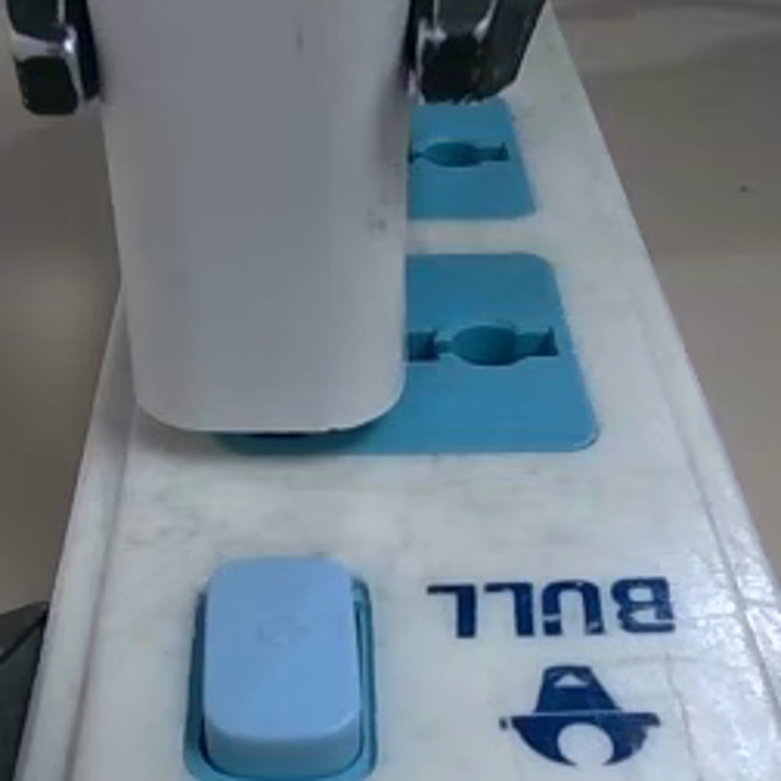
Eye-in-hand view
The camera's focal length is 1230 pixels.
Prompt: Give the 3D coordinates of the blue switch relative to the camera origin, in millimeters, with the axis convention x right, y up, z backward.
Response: (-1, -8, -83)

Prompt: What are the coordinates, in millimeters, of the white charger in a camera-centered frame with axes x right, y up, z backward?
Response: (-3, 30, -83)

